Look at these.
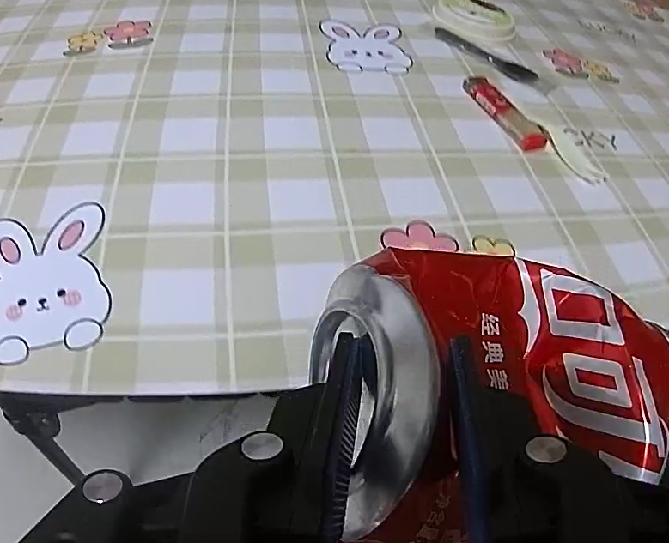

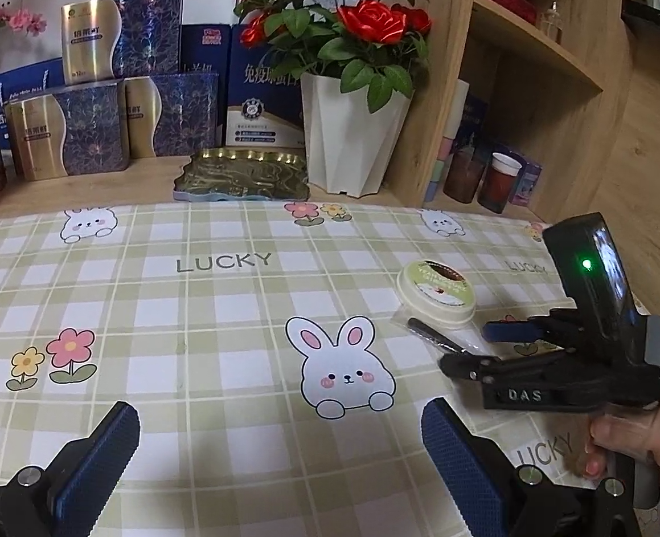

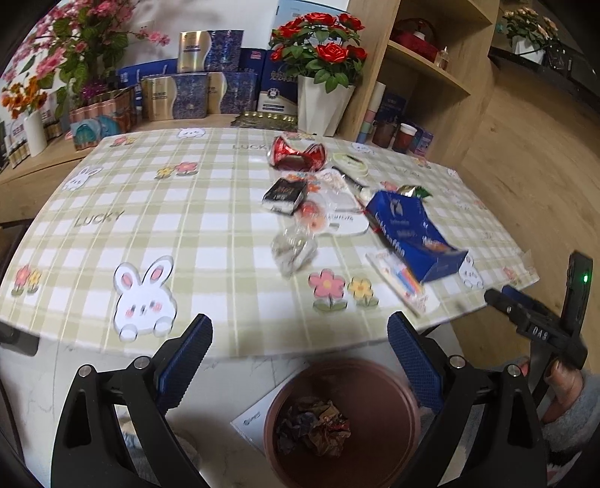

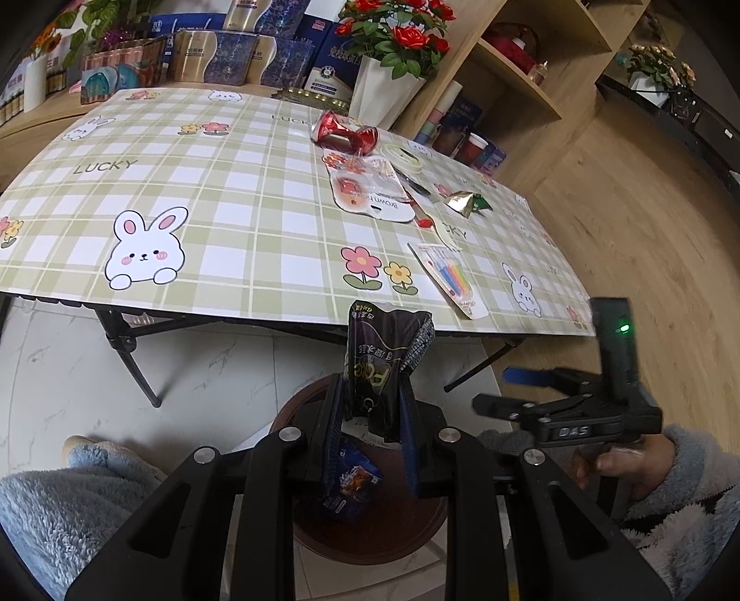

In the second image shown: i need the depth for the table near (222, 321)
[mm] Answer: 262 millimeters
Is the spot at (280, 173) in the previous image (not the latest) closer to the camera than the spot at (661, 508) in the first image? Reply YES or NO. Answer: NO
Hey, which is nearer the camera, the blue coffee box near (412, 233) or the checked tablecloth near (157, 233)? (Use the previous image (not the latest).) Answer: The checked tablecloth
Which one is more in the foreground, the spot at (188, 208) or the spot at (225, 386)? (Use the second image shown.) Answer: The spot at (225, 386)
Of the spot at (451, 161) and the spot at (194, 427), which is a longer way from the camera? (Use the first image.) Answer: The spot at (194, 427)
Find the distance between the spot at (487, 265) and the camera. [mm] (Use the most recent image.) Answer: 388 millimeters
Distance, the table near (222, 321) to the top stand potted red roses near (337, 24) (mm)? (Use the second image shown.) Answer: 351 millimeters
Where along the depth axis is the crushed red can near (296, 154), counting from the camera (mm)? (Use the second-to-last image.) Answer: 367 millimeters
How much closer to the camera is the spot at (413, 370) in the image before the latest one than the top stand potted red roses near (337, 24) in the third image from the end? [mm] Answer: 262 millimeters
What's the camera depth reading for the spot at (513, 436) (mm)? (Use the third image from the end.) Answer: 225 millimeters
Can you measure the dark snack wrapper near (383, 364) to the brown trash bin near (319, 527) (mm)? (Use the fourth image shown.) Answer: 402 millimeters
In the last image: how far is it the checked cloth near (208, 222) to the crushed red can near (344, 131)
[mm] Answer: 256 millimeters
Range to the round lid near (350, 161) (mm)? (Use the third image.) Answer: 464 millimeters
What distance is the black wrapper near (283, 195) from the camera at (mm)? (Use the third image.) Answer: 310 millimeters
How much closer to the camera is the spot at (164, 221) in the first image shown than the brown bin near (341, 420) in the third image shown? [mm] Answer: 168 millimeters
